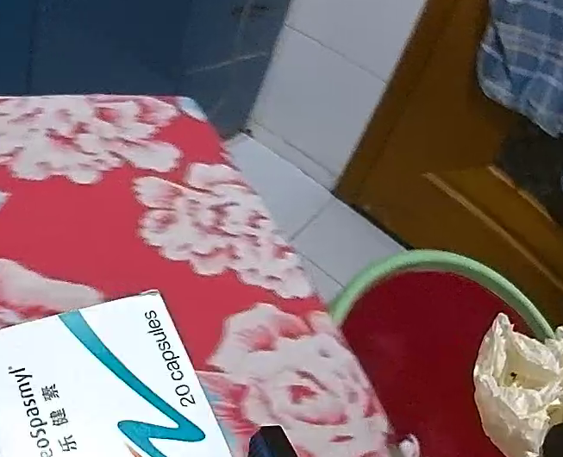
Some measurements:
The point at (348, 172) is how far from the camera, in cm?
137.5 cm
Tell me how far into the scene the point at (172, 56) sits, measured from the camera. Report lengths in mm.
947 mm
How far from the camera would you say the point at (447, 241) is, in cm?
131.6 cm
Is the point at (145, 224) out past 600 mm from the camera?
no
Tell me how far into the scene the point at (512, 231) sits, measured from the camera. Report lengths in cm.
121.8 cm
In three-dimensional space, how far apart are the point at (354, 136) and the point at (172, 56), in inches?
22.3 in
